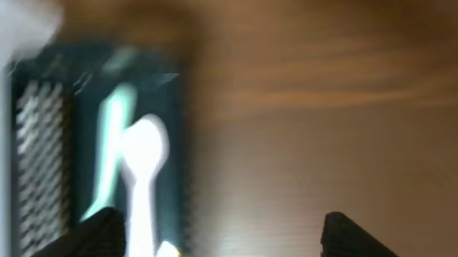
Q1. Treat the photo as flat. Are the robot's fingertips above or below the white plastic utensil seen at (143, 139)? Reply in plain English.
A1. The robot's fingertips appear below the white plastic utensil seen at (143, 139) in the photo.

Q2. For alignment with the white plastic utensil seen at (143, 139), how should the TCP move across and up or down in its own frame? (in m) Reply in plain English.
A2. To center the white plastic utensil seen at (143, 139) on the tool axis, the gripper moves 0.07 metres left and 0.09 metres down.

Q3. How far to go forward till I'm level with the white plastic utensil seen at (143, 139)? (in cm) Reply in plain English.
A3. In the pointing direction, the distance still to close between the jaws and the white plastic utensil seen at (143, 139) is 22 centimetres.

